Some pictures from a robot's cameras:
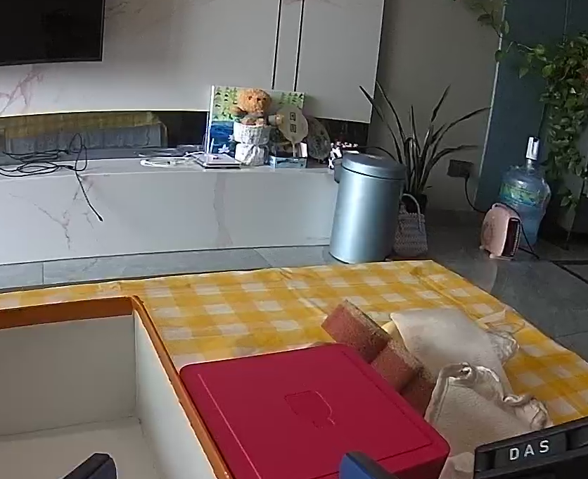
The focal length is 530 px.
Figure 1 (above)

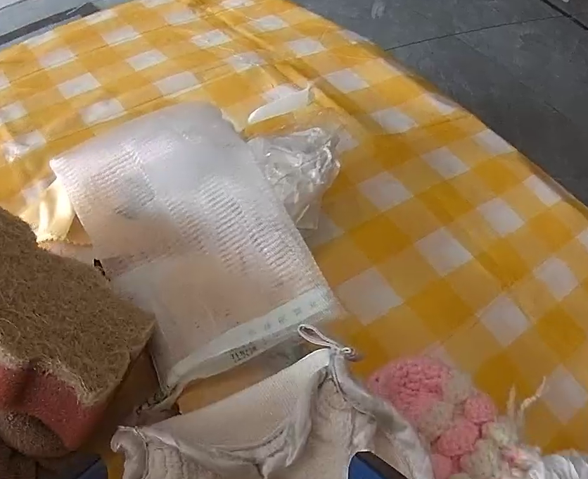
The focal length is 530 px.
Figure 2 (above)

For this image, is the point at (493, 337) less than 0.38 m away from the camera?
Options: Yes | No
Yes
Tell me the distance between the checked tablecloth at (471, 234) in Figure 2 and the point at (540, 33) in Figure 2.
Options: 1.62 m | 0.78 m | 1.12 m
1.62 m
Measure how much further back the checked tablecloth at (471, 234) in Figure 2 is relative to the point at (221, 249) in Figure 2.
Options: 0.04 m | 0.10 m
0.10 m
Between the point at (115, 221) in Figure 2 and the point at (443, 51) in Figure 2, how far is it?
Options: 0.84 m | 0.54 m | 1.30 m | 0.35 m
1.30 m
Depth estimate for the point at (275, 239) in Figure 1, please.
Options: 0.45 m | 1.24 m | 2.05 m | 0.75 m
2.05 m
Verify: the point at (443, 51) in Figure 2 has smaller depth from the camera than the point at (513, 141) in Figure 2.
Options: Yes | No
No
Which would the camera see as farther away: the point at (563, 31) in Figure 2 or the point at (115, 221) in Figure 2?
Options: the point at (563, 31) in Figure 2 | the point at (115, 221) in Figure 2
the point at (563, 31) in Figure 2
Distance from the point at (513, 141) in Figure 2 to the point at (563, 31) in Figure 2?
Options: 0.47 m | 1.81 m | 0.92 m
0.92 m
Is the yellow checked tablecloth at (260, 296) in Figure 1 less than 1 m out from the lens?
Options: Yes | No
Yes
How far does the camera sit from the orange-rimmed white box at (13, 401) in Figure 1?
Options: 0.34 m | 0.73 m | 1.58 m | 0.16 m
0.34 m
